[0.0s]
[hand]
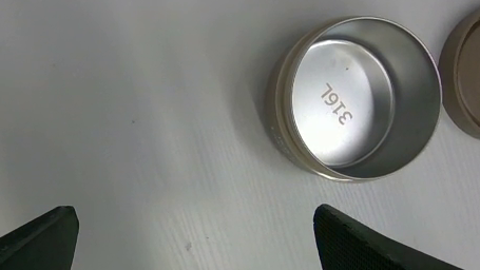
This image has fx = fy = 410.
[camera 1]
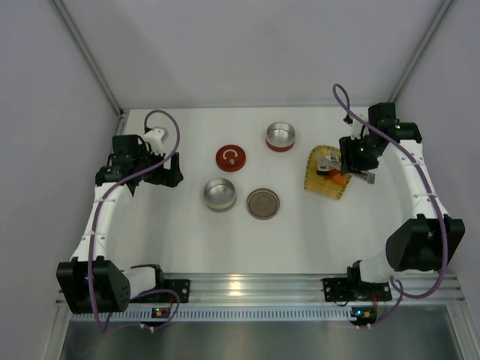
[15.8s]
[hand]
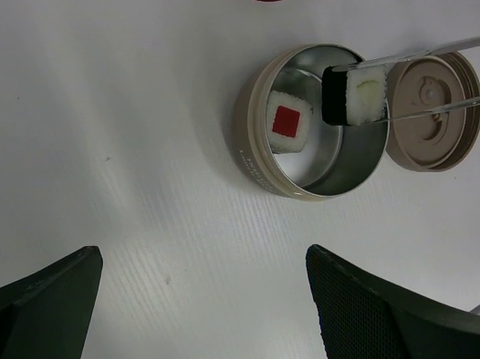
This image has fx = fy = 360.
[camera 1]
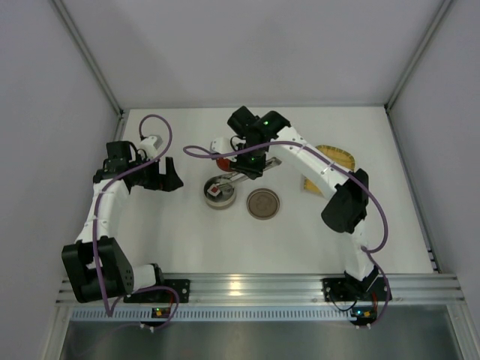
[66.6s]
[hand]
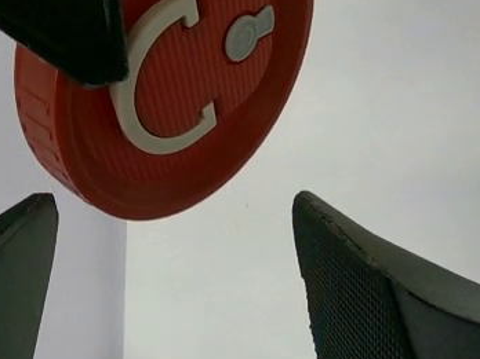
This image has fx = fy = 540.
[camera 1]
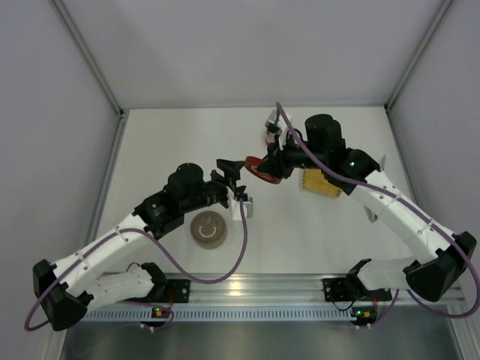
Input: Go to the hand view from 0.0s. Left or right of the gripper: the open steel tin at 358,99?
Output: right
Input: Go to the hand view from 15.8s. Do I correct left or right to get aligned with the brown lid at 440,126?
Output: right
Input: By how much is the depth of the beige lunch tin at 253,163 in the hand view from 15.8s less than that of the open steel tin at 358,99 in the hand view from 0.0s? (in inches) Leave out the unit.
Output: 2.3
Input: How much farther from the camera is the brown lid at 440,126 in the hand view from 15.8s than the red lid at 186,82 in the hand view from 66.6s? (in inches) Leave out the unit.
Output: 7.2
